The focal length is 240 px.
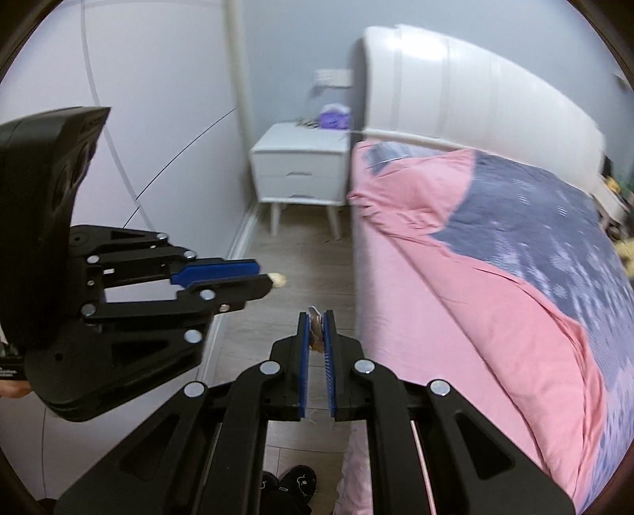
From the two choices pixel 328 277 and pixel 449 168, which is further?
pixel 328 277

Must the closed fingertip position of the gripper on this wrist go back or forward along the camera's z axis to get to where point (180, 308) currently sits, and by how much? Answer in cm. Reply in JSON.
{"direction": "back", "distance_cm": 3.4}

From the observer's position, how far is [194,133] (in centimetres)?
65.2

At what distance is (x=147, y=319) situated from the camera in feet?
0.26

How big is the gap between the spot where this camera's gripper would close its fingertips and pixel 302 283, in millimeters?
995

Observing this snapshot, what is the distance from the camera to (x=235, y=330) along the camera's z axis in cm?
96.2

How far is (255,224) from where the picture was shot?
4.298 feet

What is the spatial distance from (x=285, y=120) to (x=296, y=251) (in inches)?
27.32

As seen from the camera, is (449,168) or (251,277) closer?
(251,277)

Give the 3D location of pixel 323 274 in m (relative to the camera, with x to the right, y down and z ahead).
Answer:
(0.039, 0.060, 1.149)

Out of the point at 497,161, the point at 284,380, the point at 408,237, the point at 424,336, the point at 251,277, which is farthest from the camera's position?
the point at 497,161

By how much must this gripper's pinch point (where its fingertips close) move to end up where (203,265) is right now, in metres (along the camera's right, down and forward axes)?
(-0.068, -0.034, 0.006)

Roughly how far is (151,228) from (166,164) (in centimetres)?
18.5

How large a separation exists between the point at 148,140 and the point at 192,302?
1.927ft

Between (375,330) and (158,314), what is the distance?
0.46 m

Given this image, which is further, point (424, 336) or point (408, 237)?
point (408, 237)

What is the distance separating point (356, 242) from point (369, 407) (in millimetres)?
698

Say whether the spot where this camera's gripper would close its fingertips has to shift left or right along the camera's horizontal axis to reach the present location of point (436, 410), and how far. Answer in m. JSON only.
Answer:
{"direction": "right", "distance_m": 0.035}

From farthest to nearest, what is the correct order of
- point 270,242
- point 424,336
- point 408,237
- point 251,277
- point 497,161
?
point 270,242, point 497,161, point 408,237, point 424,336, point 251,277

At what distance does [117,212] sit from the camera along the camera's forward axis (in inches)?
15.05

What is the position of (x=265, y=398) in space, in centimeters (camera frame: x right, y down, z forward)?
(-1.6, 4.4, 6.7)

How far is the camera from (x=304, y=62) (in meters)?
0.86

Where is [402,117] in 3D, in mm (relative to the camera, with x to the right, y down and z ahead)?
(388, -640, 887)

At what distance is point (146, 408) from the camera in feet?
1.42

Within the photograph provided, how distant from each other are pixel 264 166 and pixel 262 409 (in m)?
1.02

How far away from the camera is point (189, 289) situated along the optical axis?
11.1 centimetres

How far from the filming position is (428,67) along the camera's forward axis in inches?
27.41
